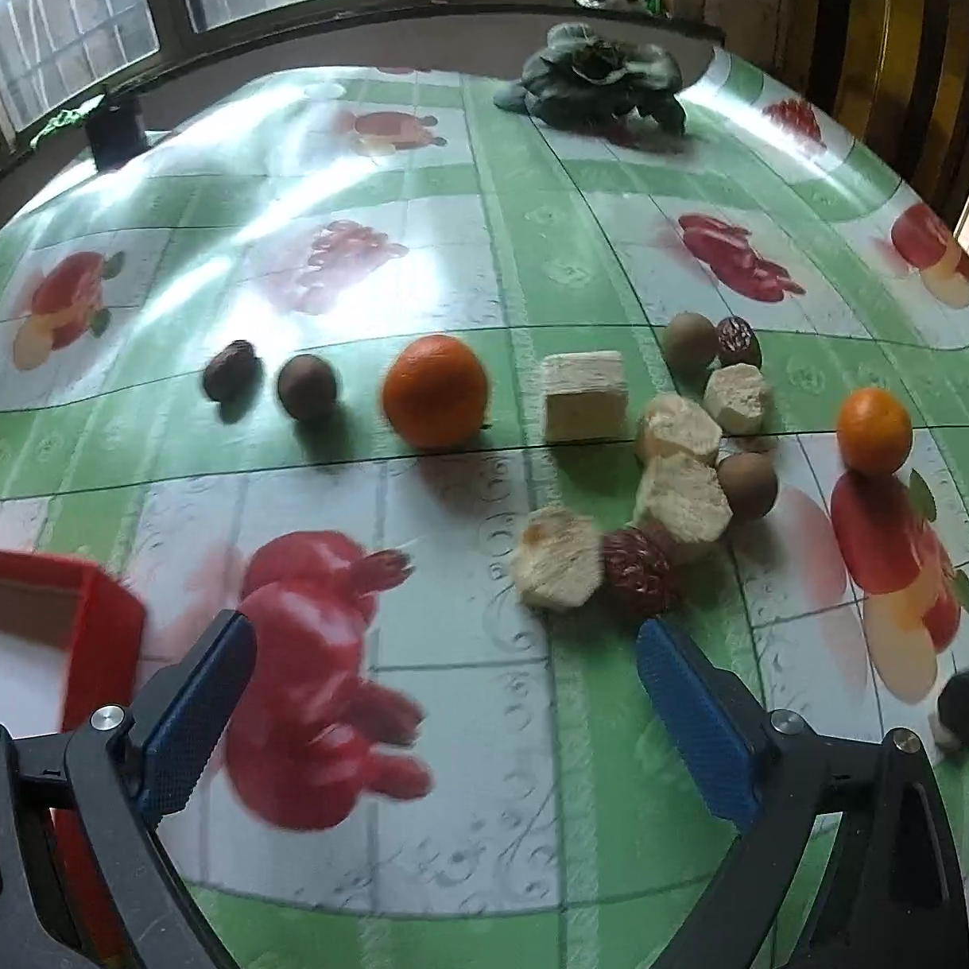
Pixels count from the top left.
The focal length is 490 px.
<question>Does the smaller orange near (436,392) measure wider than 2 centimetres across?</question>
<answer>yes</answer>
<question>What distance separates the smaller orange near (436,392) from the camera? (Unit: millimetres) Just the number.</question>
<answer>141</answer>
